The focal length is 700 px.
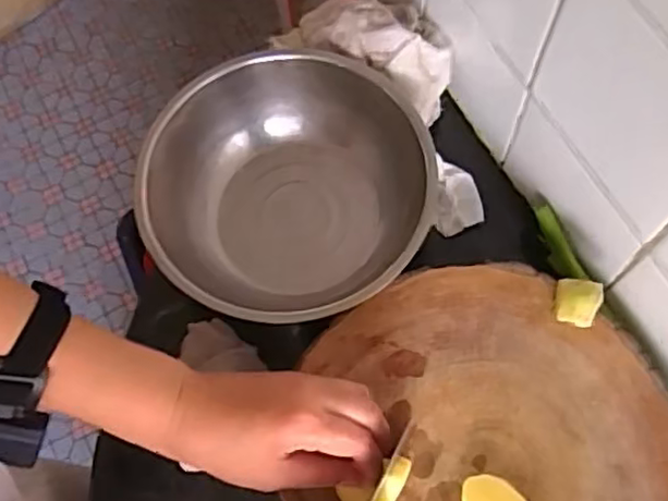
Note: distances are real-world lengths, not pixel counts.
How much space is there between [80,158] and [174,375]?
124.8 centimetres

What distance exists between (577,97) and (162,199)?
0.345 meters

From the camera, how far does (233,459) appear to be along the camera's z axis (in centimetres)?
45.0

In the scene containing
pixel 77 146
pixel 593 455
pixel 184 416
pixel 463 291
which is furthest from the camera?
pixel 77 146

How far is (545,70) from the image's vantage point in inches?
20.35

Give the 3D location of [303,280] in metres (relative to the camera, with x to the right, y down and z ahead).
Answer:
(-0.029, 0.029, 0.673)

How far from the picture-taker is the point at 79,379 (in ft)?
1.376

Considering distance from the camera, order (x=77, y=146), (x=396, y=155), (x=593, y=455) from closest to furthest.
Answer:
(x=593, y=455), (x=396, y=155), (x=77, y=146)

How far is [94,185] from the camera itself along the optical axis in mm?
1547

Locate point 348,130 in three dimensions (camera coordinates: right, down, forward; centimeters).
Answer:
(1.3, -11.2, 65.3)

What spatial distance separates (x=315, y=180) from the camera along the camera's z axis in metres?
0.674

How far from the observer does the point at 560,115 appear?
534mm

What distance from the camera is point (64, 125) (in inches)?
63.73

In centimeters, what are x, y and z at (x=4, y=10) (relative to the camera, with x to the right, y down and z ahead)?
(-76.9, -56.3, 169.9)

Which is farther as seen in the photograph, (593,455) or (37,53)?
(37,53)

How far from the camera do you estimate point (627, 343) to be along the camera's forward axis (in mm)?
534

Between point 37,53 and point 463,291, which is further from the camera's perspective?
point 37,53

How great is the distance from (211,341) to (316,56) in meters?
0.265

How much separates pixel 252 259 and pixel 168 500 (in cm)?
23.0

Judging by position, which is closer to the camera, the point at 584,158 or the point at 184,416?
the point at 184,416

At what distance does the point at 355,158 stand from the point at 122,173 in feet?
3.310

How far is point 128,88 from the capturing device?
1642 millimetres

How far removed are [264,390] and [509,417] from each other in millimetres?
191
